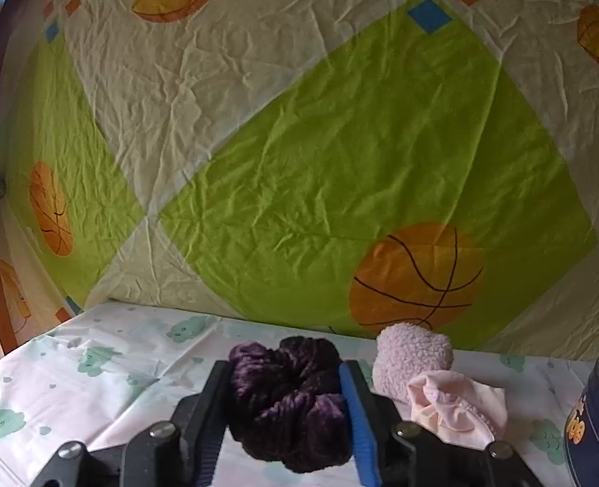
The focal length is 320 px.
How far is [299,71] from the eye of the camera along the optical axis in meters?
0.294

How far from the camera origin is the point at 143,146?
1.126 feet

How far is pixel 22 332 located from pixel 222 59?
709mm

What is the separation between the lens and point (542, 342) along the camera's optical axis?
0.328 m

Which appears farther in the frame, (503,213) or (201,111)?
(201,111)

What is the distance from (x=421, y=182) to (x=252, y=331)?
0.858 feet

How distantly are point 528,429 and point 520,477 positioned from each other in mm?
249

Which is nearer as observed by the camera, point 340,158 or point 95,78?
point 340,158

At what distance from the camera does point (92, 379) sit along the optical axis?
0.246 meters

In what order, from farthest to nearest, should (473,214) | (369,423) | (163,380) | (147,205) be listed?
(147,205)
(473,214)
(163,380)
(369,423)

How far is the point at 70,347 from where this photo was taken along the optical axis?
29.4 centimetres

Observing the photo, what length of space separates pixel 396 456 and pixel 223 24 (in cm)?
40.0

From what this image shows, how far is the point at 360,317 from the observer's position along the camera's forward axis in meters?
0.354

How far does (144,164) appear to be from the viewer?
348mm

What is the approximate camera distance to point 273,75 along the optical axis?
0.300m

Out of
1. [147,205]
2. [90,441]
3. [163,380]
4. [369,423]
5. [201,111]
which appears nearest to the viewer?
[369,423]

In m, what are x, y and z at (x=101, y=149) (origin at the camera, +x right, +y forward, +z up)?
(-0.262, 0.358, 0.136)

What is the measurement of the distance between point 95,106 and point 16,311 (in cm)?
51.6

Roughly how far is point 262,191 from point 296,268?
0.292 feet

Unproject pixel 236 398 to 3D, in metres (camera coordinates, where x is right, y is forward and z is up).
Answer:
(-0.021, 0.097, -0.052)

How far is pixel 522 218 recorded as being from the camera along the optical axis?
0.917 feet

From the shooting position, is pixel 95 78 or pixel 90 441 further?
pixel 95 78

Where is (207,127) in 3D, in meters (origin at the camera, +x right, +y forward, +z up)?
(-0.097, 0.323, 0.129)
